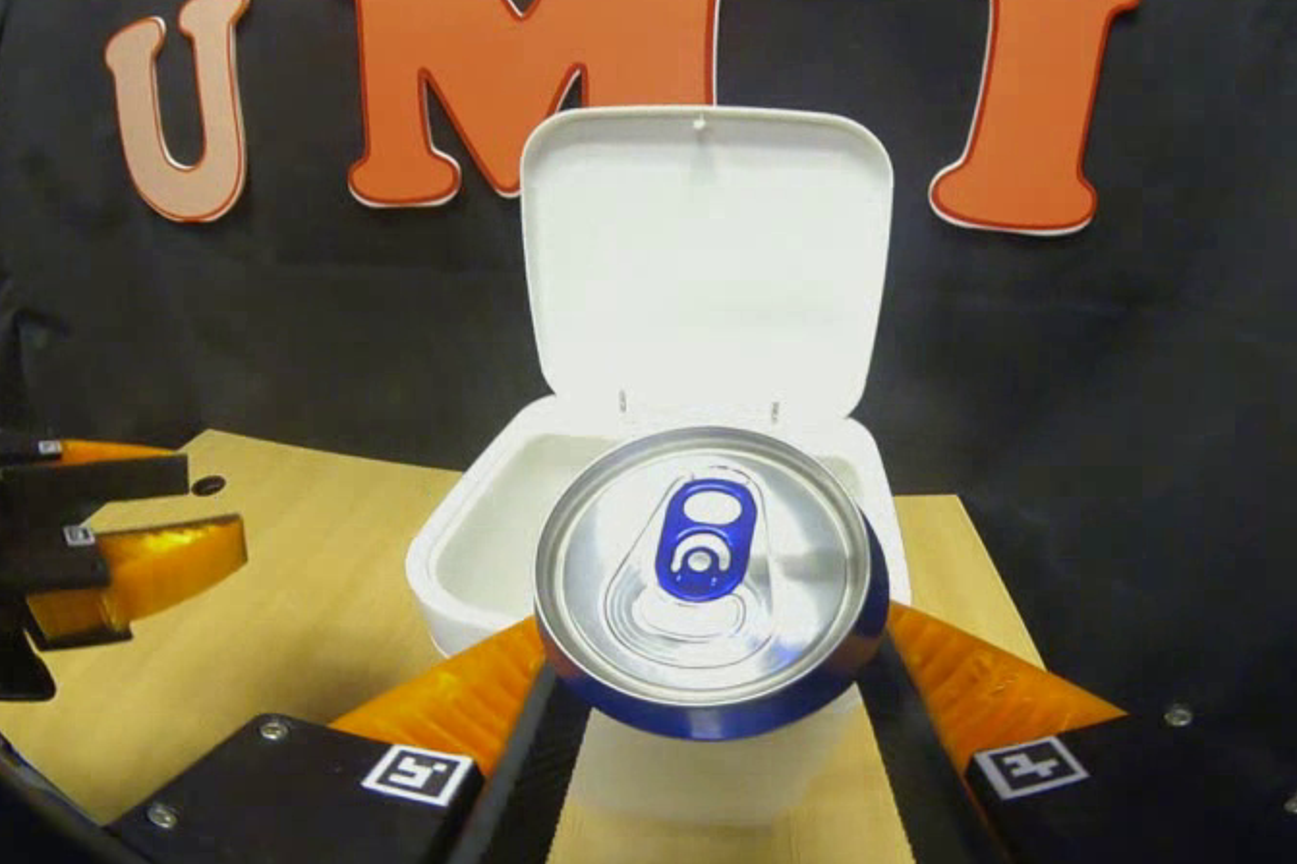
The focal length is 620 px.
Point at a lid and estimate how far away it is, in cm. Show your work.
Pixel: (704, 207)
Edge pixels: (525, 249), (882, 271)
Size in the image = √((882 - 525)² + (271 - 249)²) = 358 px
Physical size ≈ 18.3 cm
Depth = focal length × physical size / size in the image = 620 × 18.3 / 358 = 31.7 cm
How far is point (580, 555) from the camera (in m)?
0.11
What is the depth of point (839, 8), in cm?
38.0
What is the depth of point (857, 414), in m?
0.58
